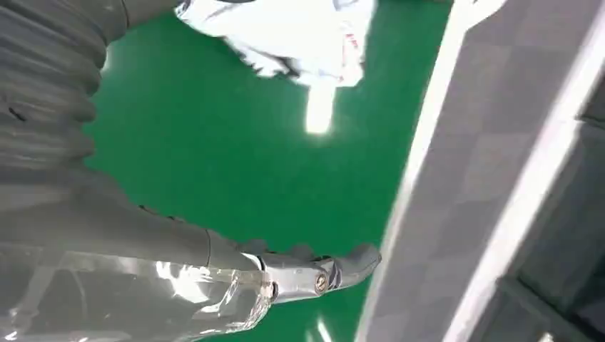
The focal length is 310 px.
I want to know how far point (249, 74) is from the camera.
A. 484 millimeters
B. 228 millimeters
A

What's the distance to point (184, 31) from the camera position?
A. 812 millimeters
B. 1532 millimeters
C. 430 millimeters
C

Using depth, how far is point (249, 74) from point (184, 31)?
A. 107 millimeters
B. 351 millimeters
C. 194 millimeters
A

